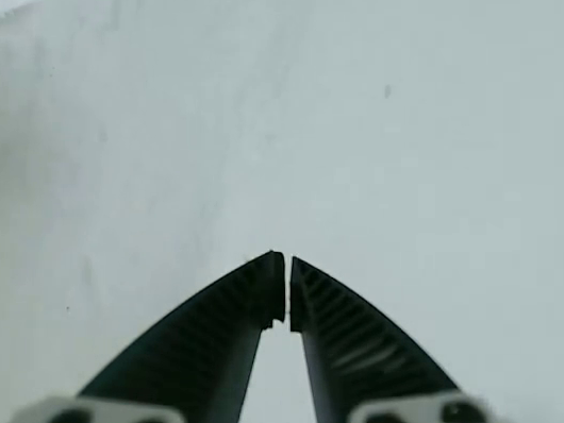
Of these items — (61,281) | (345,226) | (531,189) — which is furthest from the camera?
(531,189)

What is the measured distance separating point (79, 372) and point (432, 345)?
7.53 inches

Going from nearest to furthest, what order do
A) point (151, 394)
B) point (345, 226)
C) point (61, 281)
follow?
1. point (151, 394)
2. point (61, 281)
3. point (345, 226)

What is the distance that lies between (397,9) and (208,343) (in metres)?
0.264

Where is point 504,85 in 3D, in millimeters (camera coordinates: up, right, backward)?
(88, 156, -326)

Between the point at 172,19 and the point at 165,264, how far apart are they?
0.120 metres

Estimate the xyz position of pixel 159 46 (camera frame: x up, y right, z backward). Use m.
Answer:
(0.080, -0.060, -0.236)

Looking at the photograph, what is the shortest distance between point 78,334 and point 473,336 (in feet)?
0.740

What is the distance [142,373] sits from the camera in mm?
90

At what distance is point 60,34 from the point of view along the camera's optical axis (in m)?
0.219

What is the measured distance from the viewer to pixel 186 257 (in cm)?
23.2

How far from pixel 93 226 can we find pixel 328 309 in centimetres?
14.4

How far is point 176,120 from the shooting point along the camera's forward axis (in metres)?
0.236

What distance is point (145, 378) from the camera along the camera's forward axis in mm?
89

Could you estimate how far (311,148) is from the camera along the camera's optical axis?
264mm

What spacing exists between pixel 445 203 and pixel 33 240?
22.6cm

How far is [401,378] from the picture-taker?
87 millimetres

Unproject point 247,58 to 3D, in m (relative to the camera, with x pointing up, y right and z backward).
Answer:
(0.081, -0.018, -0.254)

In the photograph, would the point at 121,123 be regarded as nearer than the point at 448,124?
Yes

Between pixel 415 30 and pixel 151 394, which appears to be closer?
pixel 151 394

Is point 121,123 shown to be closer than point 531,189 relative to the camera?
Yes

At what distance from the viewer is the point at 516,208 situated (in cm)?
32.2

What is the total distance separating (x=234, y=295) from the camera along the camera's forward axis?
11.5cm
